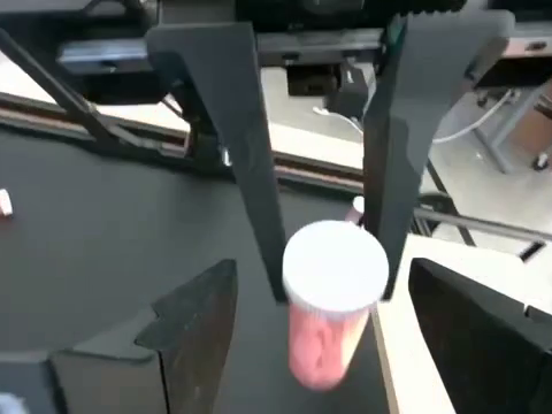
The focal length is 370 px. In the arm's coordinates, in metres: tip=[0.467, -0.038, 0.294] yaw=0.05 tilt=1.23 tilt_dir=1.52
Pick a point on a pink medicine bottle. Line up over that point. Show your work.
Pink medicine bottle: pixel (335, 259)
Going straight down, the gripper lands at: (322, 272)
Offset right in the image ≈ -0.001 m
Offset up in the image ≈ -0.005 m, after correcting for the viewing angle (in raw pixels, the point is above the landing spot)
Image right, in the arm's axes = (cos(yaw), sin(yaw)) = (cos(0.05), sin(0.05)) = (0.999, 0.050)
Image up, in the arm's axes = (-sin(yaw), cos(yaw)) = (-0.050, 0.999)
Move = offset right · image right + offset up · image up = -0.001 · (0.999, 0.050) + (-0.005) · (-0.050, 0.999) = (-0.001, -0.005) m
Goal = tip + move = (0.467, -0.038) + (-0.001, -0.005) = (0.466, -0.043) m
Distance to move = √((-0.001)² + (-0.005)²) = 0.005 m
Already lined up (within 0.02 m)? 0.005 < 0.02, so yes
